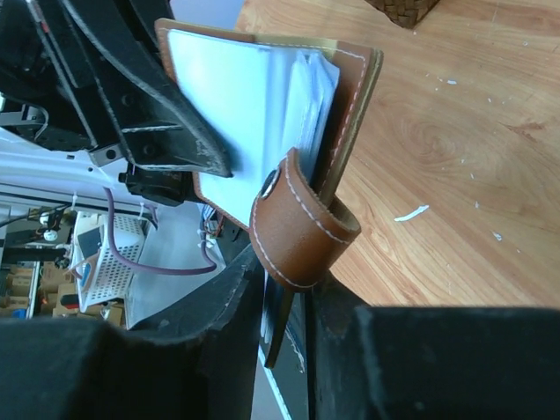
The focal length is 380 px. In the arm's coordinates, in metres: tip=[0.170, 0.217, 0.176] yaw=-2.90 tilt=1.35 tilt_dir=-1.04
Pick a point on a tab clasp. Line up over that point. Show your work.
Tab clasp: pixel (297, 230)
Going straight down, the gripper lands at: (488, 283)
Error right in the image ≈ 0.056 m (measured in the arm's xy plane; from this camera angle, the point appears left of the landing spot)
Error up in the image ≈ -0.009 m (measured in the arm's xy plane; from this camera angle, the point appears above the landing spot)
Image right, in the arm's axes = (cos(yaw), sin(yaw)) = (cos(-2.90), sin(-2.90)) = (-0.971, -0.239)
Image up, in the arm's axes = (-sin(yaw), cos(yaw)) = (0.239, -0.971)
Move = error right × image right + error up × image up = 0.056 × (-0.971, -0.239) + (-0.009) × (0.239, -0.971) = (-0.057, -0.005) m
New position = tip + move = (0.170, 0.217) + (-0.057, -0.005) = (0.113, 0.212) m
Length of the move = √((-0.057)² + (-0.005)²) = 0.057 m
Lined up before moving (within 0.02 m)? 0.057 ≥ 0.02, so no
